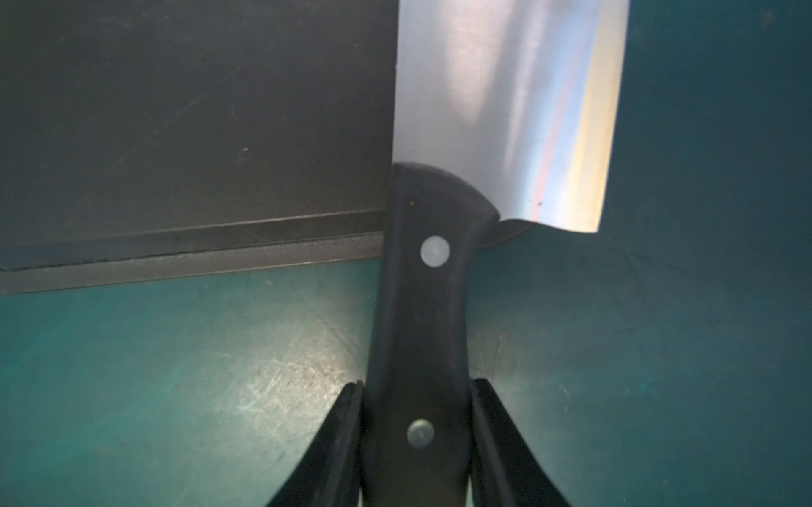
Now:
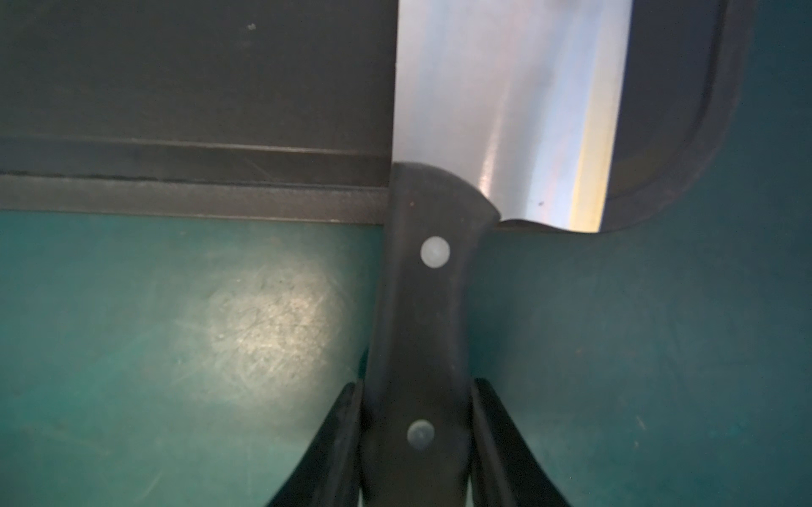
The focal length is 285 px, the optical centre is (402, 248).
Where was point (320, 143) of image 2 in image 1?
[294, 213]
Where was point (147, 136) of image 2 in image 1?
[183, 225]
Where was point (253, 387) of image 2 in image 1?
[260, 395]
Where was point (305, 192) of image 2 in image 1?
[287, 246]
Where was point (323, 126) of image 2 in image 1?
[295, 202]
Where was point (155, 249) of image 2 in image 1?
[188, 300]
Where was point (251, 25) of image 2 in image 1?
[245, 149]
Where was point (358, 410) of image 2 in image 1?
on the gripper
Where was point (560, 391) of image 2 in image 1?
[495, 371]
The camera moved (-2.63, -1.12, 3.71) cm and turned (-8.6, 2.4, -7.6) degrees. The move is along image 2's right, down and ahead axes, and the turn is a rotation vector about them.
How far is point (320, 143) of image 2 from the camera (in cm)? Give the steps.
Match in image 1: (294, 213)
Lens distortion: small
With the camera's turn undone = (294, 213) rotated by (8.6, -2.4, 7.6) degrees = (285, 152)
Parallax in x = 285 - 320 = -35 px
Pixels from centre = 285 - 402 = -117 px
Depth = (focal length × move right - pixels from centre × move ahead) / parallax = (285 × (-2.63) - (-117) × 3.71) / (-35) = (-749.55 - (-434.07)) / (-35) = -315.48 / (-35) = 9.0 cm
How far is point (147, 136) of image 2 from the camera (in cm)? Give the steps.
Match in image 1: (183, 225)
Lens distortion: small
With the camera's turn undone = (183, 225) rotated by (8.6, -2.4, 7.6) degrees = (164, 148)
Parallax in x = 164 - 147 = 17 px
Pixels from centre = 164 - 402 = -238 px
Depth = (focal length × move right - pixels from centre × move ahead) / parallax = (285 × (-2.63) - (-238) × 3.71) / 17 = (-749.55 - (-882.98)) / 17 = 133.43 / 17 = 7.8 cm
